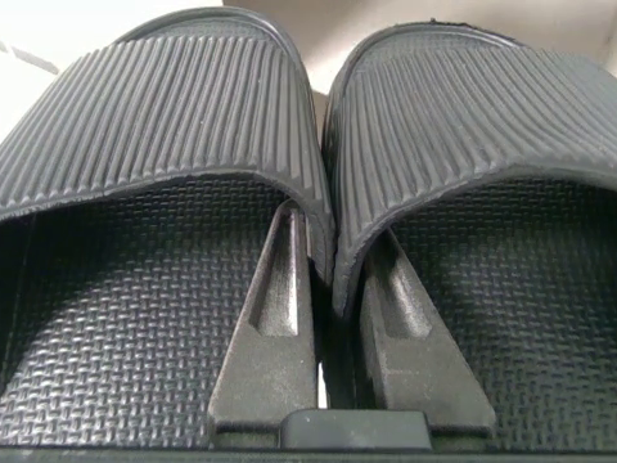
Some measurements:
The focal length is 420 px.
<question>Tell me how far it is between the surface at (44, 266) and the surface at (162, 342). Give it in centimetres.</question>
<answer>3.7 centimetres</answer>
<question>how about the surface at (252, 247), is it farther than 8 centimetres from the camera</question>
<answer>yes</answer>
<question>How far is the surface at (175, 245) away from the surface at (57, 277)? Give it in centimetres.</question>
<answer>2.9 centimetres</answer>
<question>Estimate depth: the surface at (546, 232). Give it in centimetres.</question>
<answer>11.7 centimetres</answer>
